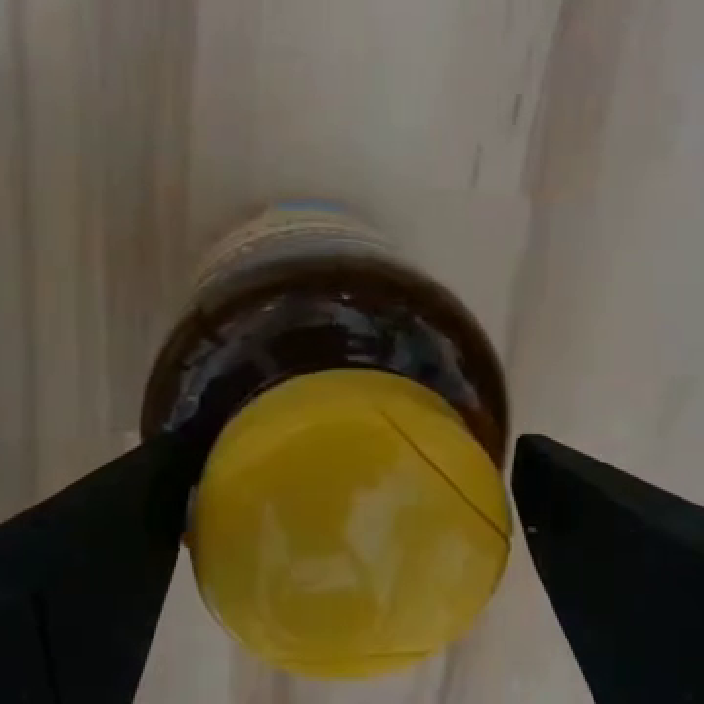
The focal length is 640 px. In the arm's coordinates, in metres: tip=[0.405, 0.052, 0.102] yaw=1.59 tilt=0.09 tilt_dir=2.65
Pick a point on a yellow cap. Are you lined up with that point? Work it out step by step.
Yellow cap: at (351, 513)
Spot straight below the gripper: (364, 468)
Error right in the image: about -0.005 m
Error up in the image: about 0.005 m (measured parallel to the ground, though from here the point appears below the landing spot)
Image right, in the arm's axes = (cos(yaw), sin(yaw)) = (cos(1.59), sin(1.59)) = (-0.019, 1.000)
Image up, in the arm's axes = (-sin(yaw), cos(yaw)) = (-1.000, -0.019)
Move = error right * image right + error up * image up = -0.005 * (-0.019, 1.000) + 0.005 * (-1.000, -0.019) = (-0.005, -0.005) m
Target = tip + move = (0.405, 0.052) + (-0.005, -0.005) = (0.400, 0.047) m
Length of the move = sqrt((-0.005)^2 + (-0.005)^2) = 0.007 m
Lined up (within 0.02 m)? 0.007 < 0.02, so yes
